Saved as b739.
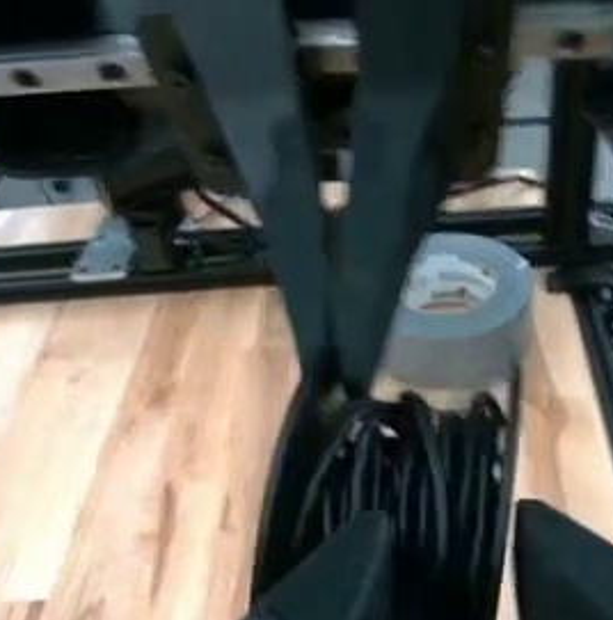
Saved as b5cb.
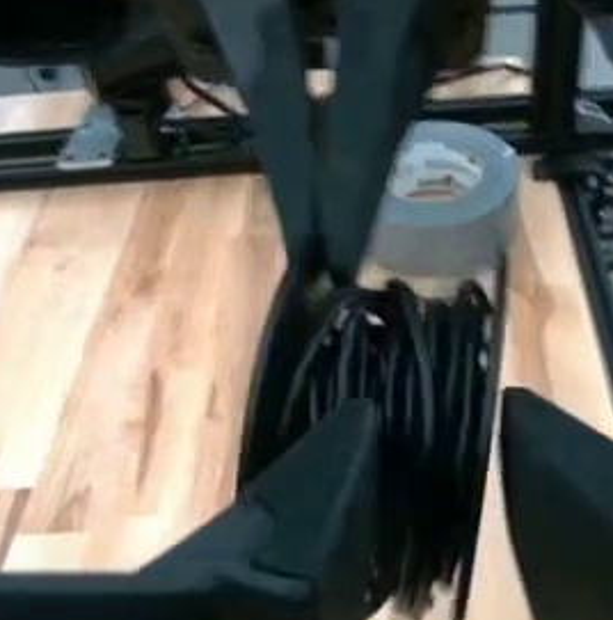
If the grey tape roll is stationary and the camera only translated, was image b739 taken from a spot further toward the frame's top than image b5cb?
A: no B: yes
B

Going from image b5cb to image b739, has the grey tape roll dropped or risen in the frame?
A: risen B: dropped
B

